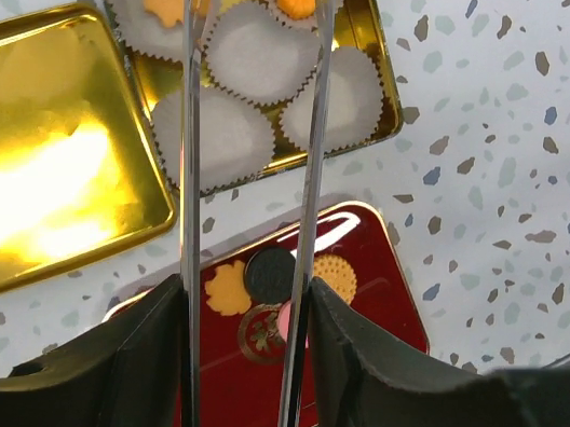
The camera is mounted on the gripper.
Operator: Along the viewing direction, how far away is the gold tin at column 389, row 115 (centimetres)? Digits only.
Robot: 30.9
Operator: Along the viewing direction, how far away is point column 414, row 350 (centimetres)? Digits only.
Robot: 8.5
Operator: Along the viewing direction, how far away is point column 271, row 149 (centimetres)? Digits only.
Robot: 30.4
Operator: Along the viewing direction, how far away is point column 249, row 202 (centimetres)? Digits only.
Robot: 33.6
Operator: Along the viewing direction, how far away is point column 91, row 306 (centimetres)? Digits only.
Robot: 32.5
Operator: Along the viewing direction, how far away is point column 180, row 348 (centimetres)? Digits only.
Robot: 12.9
